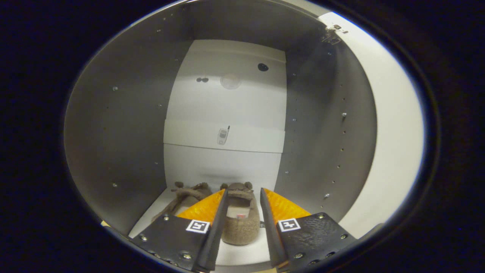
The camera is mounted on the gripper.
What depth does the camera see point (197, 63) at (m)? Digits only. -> 0.286
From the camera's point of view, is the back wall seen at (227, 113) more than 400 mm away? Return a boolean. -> False
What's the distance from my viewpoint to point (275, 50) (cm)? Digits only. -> 33.7
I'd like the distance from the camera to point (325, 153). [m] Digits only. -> 0.190
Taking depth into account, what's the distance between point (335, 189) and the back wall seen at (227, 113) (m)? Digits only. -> 0.309
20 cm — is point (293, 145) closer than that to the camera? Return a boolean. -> False
